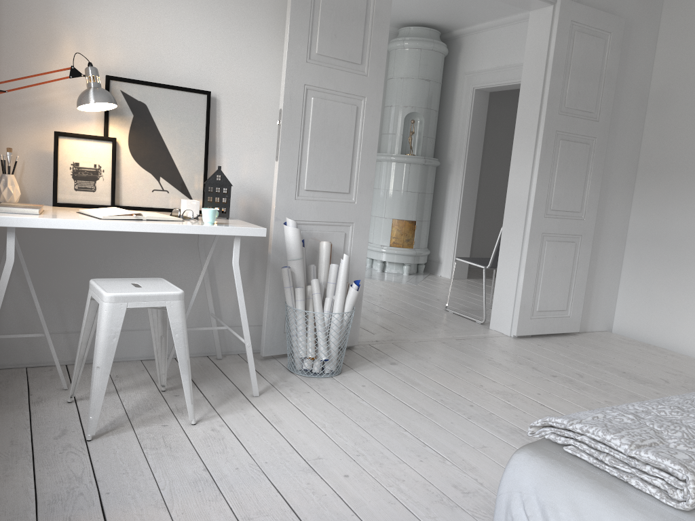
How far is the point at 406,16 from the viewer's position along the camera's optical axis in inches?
252

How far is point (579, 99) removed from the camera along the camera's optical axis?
167 inches

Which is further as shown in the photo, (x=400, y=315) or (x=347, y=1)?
(x=400, y=315)

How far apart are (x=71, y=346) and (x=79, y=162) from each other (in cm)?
90

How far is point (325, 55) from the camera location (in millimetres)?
3214

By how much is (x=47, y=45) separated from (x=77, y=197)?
685mm

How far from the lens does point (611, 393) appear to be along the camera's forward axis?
3.28m

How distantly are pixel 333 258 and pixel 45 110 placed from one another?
5.33 feet

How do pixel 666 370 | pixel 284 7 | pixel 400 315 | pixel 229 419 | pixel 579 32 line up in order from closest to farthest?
pixel 229 419
pixel 284 7
pixel 666 370
pixel 579 32
pixel 400 315

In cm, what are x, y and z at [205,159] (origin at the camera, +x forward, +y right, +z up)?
(303, -71, 50)

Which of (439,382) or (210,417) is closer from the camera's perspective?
(210,417)

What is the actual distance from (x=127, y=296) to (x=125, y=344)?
953 mm

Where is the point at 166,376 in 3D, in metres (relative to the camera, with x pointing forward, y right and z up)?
(2.68, -0.81, -0.53)

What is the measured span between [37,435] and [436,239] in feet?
18.0

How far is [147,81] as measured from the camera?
2.91 meters

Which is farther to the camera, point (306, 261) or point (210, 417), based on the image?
point (306, 261)

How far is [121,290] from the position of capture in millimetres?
2253

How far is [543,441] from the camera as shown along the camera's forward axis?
124 cm

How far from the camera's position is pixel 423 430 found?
8.35 ft

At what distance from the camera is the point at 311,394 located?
2841 mm

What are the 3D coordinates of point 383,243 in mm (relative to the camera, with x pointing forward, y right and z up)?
(6802, 410, 164)

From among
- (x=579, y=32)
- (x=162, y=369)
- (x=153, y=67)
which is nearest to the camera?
(x=162, y=369)

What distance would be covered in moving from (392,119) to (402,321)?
297cm
